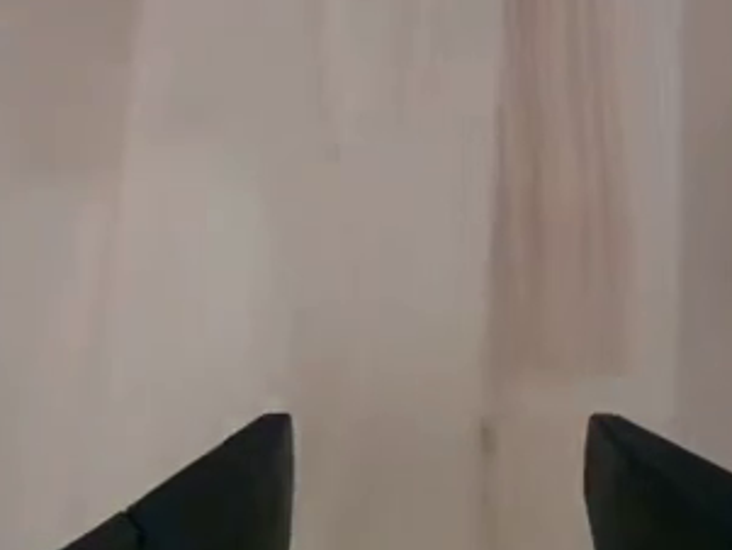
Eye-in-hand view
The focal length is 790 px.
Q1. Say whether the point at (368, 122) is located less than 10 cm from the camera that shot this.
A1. nope

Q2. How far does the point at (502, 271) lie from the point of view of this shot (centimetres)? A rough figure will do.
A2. 20 cm, roughly.

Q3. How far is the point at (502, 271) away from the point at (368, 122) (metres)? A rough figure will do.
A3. About 0.05 m, straight-line.

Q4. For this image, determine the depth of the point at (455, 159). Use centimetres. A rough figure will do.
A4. Approximately 20 cm.

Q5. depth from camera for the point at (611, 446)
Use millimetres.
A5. It's about 94 mm away.

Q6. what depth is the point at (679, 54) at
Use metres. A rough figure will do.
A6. 0.20 m from the camera.

